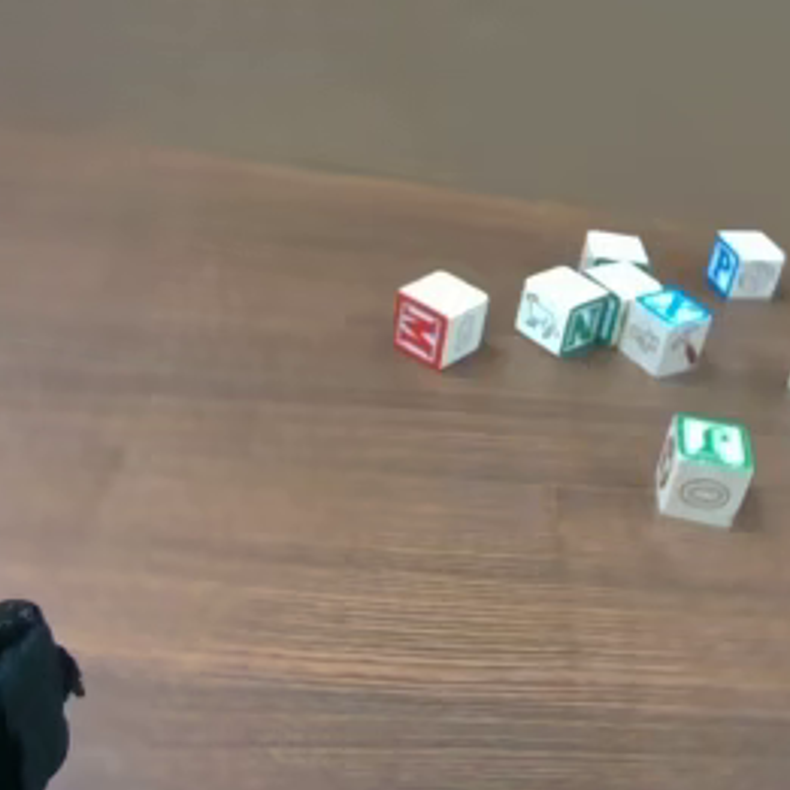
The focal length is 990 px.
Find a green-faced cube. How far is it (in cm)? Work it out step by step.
Pixel: (570, 307)
Edge pixels: (525, 292), (606, 332)
Span in the image = √((606 - 525)² + (332 - 292)²) = 90 px
Real span ≈ 4.5 cm
Distance from the camera = focal length × real span / span in the image = 990 × 4.5 / 90 = 49.5 cm
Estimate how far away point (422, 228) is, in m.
0.57
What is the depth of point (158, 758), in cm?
26.2
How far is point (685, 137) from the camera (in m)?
0.62
